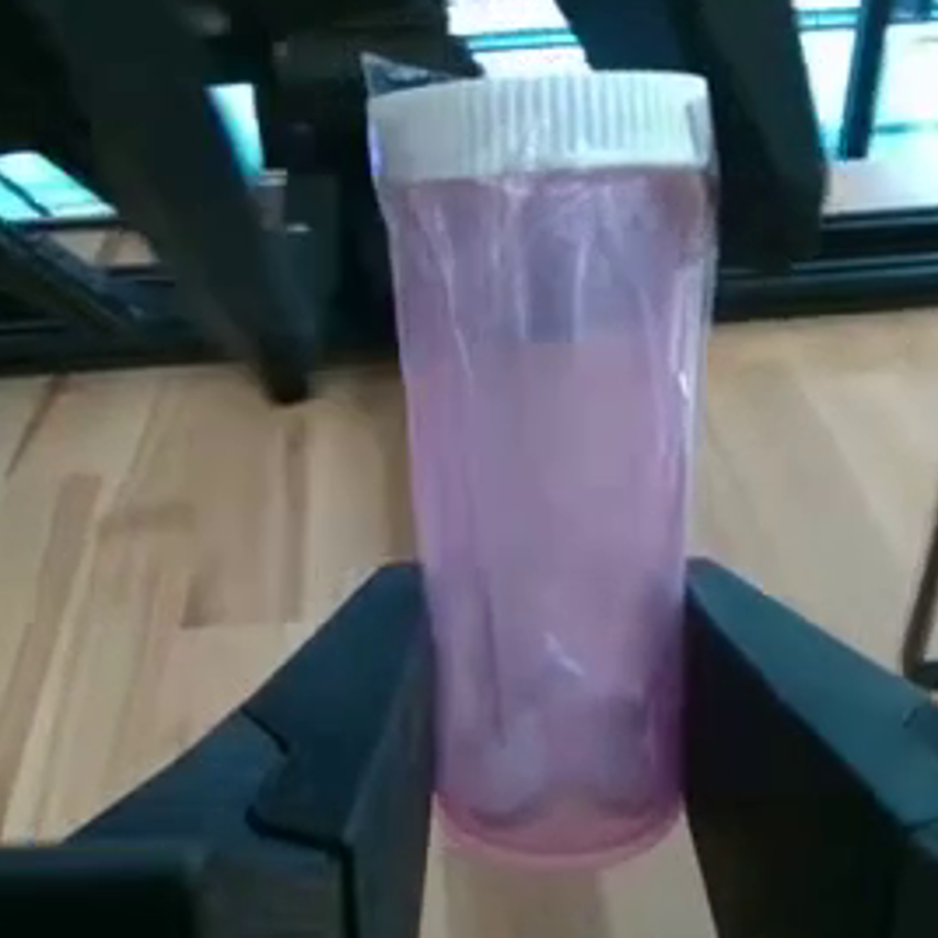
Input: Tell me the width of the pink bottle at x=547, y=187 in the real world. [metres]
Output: 0.023 m
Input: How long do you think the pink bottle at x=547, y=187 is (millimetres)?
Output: Looks like 65 mm.
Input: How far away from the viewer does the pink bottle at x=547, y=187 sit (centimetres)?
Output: About 8.6 cm from the camera.
